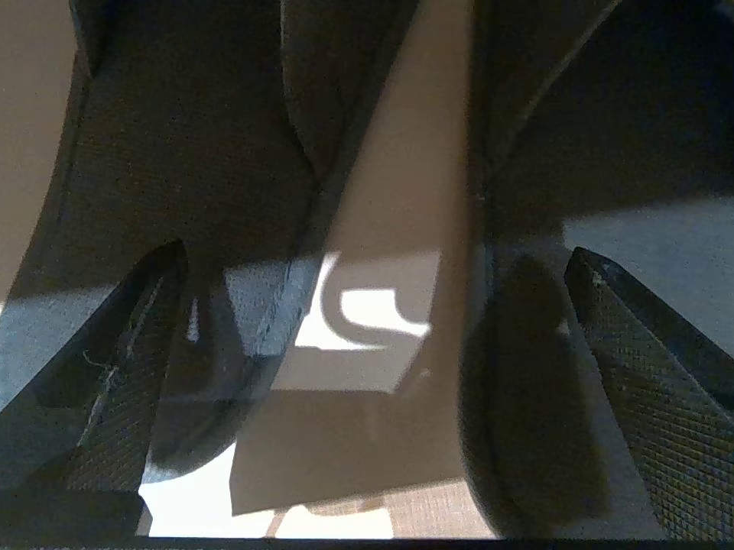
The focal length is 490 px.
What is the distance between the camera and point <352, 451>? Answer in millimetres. 145 millimetres
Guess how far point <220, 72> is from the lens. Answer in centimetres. 15.0 centimetres
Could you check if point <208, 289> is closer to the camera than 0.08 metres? No
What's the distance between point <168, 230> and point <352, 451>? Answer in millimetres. 86 millimetres
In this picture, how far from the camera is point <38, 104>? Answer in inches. 5.8 inches
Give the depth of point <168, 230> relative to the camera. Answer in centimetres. 14.3 centimetres
